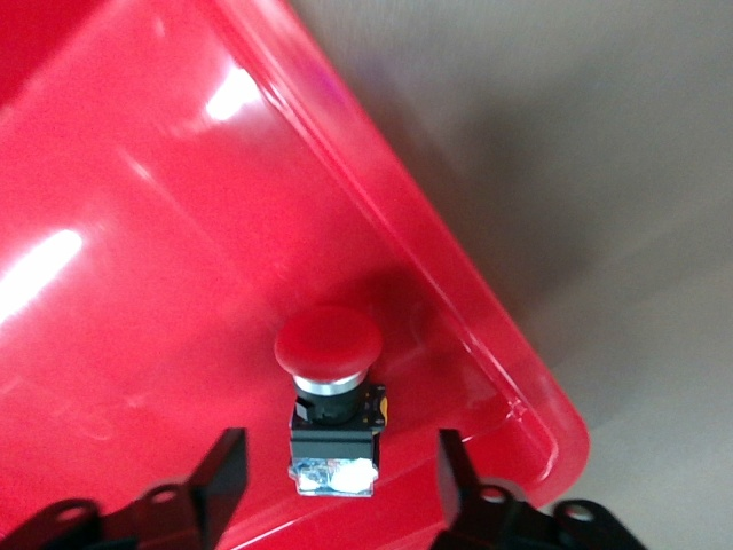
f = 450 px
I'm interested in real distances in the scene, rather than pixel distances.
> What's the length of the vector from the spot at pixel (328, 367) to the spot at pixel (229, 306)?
0.054 metres
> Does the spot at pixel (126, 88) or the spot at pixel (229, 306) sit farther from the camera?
The spot at pixel (229, 306)
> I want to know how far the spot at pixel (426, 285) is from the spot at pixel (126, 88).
0.123 metres
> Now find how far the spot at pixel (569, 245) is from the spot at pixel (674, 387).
0.088 metres
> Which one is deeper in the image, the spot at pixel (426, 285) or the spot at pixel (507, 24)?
The spot at pixel (426, 285)
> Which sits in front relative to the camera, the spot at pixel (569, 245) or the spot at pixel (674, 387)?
The spot at pixel (569, 245)
